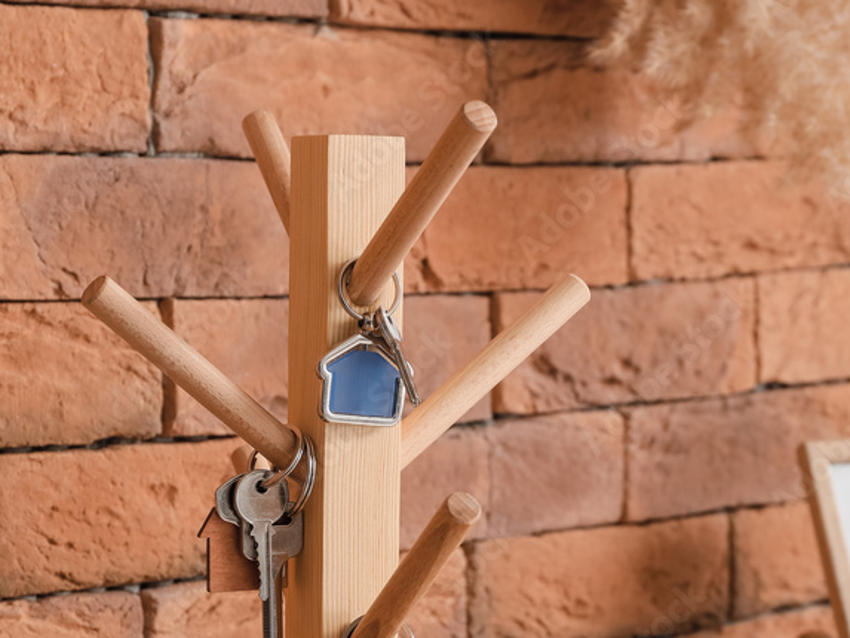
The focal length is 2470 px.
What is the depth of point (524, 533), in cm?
119.6
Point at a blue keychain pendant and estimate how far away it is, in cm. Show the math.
Location: (361, 385)
Endpoints: (333, 349), (392, 425)
Span in the image = sqrt((392 - 333)^2 + (425 - 349)^2) = 96 px
Real span: about 3.5 cm
Depth = focal length * real span / span in the image = 2470 * 3.5 / 96 = 90.1 cm
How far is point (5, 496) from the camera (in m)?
1.017
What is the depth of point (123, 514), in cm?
105.6
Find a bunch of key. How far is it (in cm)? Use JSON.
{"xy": [264, 543], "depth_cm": 88.2}
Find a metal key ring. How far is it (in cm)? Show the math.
Location: (291, 469)
Endpoints: (288, 517), (303, 432)
Span in the image = sqrt((303 - 288)^2 + (517 - 432)^2) = 86 px
Real span: about 3.1 cm
Depth = focal length * real span / span in the image = 2470 * 3.1 / 86 = 89.0 cm
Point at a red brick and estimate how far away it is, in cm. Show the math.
Location: (306, 82)
Endpoints: (157, 82), (484, 82)
Span in the image = 484 - 157 = 327 px
Real span: about 14.5 cm
Depth = focal length * real span / span in the image = 2470 * 14.5 / 327 = 109.5 cm
